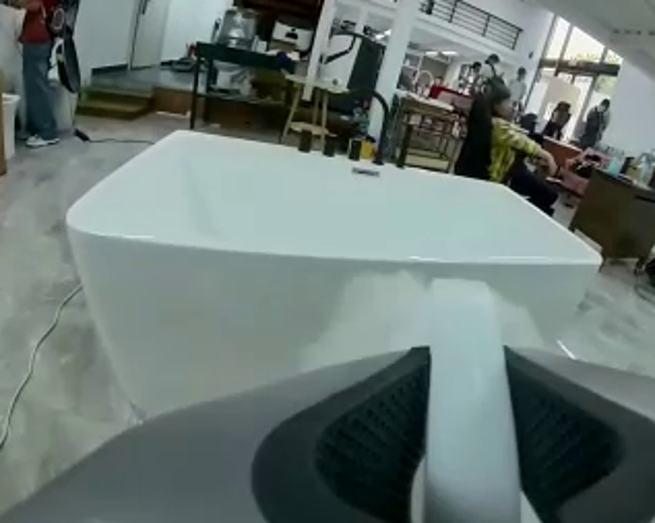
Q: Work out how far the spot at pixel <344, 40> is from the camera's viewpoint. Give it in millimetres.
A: ~3348 millimetres
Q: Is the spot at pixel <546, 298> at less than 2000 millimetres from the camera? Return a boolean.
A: True
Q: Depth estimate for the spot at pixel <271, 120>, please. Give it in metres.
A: ~3.346 metres
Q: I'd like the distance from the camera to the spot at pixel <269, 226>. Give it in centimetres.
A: ~122.9 centimetres
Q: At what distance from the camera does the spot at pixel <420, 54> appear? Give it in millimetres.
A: ~5780 millimetres
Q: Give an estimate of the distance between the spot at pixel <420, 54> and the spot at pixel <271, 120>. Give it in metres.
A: ~4.643 metres
